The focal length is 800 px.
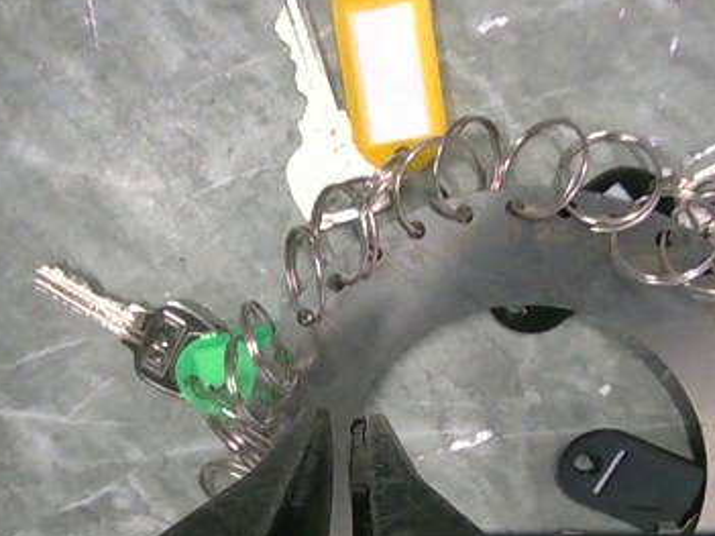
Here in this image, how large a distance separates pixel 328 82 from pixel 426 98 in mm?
24

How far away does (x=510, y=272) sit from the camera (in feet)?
0.623

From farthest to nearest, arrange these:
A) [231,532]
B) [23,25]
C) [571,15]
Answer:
[23,25] → [571,15] → [231,532]

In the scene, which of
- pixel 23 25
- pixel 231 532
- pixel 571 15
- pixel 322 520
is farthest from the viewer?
pixel 23 25

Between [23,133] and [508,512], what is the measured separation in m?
0.157

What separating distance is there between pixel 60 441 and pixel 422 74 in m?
0.137

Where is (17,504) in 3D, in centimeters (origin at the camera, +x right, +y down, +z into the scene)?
(-9.7, 6.7, 22.4)

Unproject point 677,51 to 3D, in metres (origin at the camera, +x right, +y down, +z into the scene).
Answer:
(0.071, -0.048, 0.179)

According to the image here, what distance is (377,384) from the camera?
0.662 ft

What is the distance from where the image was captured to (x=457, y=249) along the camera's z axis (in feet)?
0.631

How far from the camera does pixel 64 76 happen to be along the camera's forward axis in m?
0.202

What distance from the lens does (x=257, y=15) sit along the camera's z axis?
19.2 cm

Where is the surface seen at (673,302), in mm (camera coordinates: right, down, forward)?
(74, 8, 187)

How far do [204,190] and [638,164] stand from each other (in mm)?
104

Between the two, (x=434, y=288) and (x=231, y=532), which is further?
(x=434, y=288)

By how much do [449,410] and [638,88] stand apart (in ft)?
0.289

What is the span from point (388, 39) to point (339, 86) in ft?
0.052

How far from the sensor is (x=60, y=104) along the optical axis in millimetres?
203

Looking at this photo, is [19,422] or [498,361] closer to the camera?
[498,361]

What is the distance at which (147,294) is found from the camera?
0.208m

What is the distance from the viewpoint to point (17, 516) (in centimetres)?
22.5

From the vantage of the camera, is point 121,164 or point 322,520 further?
point 121,164

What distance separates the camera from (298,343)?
203mm
